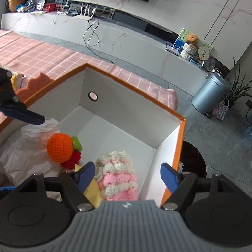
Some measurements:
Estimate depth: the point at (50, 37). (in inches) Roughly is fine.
around 54 inches
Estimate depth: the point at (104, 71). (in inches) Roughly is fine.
around 10 inches
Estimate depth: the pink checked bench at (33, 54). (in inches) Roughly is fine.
around 16 inches
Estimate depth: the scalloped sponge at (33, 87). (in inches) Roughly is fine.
around 10 inches
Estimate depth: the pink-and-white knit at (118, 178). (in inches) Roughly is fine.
around 8 inches
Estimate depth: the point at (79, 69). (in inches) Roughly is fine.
around 9 inches
